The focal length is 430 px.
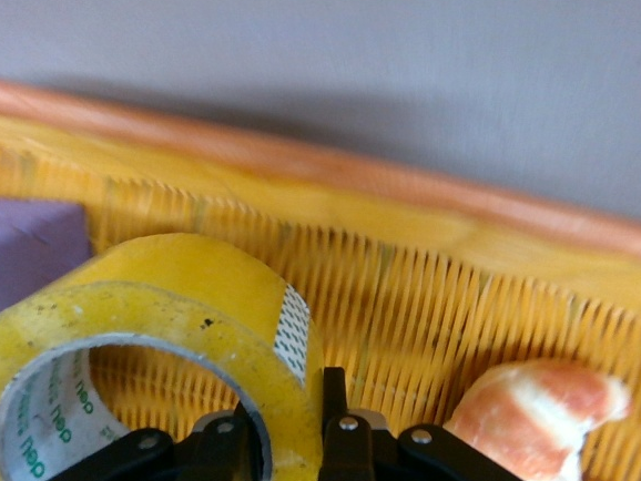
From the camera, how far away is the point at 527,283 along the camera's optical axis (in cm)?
17.8

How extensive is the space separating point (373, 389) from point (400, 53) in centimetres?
15.1

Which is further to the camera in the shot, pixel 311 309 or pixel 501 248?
pixel 311 309

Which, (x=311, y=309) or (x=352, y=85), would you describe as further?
(x=311, y=309)

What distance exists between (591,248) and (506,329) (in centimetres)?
8.3

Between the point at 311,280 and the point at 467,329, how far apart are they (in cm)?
7.2

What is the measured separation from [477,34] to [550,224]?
0.095 m

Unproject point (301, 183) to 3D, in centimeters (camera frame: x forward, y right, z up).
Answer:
(12.1, -0.5, 1.6)

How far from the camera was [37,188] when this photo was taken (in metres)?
0.197

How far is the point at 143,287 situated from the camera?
0.358 ft

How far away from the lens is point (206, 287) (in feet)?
0.393

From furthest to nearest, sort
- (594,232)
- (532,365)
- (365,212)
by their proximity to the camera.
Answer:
(532,365) > (365,212) > (594,232)

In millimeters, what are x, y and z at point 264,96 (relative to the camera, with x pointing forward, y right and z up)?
(183, -24, 62)

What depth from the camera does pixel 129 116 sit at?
118mm

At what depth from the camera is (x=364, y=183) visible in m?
0.117

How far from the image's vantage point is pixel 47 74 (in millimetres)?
195

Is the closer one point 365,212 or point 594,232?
point 594,232

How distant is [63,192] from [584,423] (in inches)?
9.39

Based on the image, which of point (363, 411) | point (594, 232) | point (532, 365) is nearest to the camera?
point (594, 232)

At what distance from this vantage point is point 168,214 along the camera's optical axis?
0.194 meters

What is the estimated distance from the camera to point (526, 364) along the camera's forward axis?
0.174 meters

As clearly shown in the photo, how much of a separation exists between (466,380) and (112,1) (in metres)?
0.228

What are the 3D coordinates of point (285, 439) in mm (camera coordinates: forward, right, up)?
(122, -10, -56)
